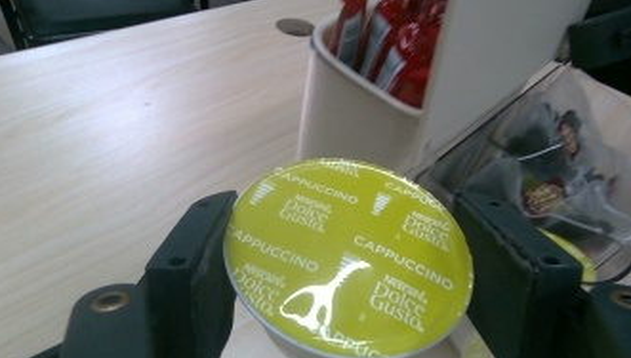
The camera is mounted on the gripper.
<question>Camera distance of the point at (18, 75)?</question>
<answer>35.1cm</answer>
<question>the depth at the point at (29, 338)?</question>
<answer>20.1cm</answer>
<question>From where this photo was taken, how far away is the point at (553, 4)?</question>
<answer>18.9cm</answer>
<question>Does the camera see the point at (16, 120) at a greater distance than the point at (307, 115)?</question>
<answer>yes</answer>
